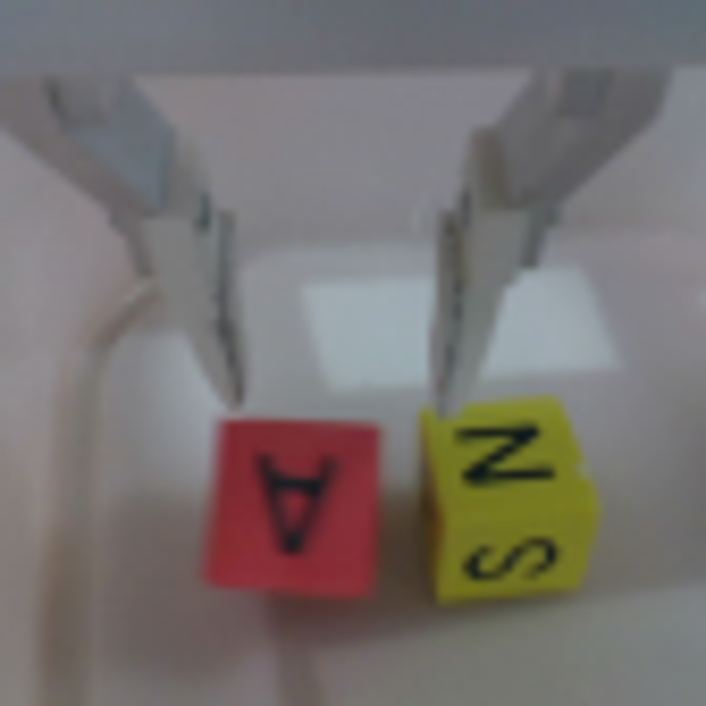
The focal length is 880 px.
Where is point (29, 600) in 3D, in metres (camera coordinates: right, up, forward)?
(-0.076, -0.057, 0.205)

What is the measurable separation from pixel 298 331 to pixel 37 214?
8.2 centimetres

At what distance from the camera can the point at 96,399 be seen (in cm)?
25.0

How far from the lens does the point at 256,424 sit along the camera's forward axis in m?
0.190

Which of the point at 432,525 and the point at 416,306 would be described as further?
the point at 416,306

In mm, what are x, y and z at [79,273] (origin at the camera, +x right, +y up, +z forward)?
(-83, 24, 261)

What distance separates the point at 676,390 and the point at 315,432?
0.430 feet

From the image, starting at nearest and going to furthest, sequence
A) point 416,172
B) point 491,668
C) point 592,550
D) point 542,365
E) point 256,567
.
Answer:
point 256,567 < point 491,668 < point 592,550 < point 542,365 < point 416,172

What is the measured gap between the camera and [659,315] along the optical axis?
29.0 cm

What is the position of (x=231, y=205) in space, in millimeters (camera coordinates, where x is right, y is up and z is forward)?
(-42, 48, 286)

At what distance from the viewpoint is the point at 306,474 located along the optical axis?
0.607 ft

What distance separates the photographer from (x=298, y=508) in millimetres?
183

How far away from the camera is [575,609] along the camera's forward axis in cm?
21.4

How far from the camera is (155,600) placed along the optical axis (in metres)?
0.208

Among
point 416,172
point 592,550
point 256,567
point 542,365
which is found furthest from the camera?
point 416,172

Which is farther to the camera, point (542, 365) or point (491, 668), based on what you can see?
point (542, 365)

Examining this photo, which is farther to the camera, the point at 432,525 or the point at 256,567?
the point at 432,525

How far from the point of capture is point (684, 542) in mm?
229

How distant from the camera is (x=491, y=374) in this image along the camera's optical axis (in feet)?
0.876

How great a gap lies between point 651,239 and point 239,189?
0.149 meters

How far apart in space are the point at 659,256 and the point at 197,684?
213mm

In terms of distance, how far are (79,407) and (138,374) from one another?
0.019 meters
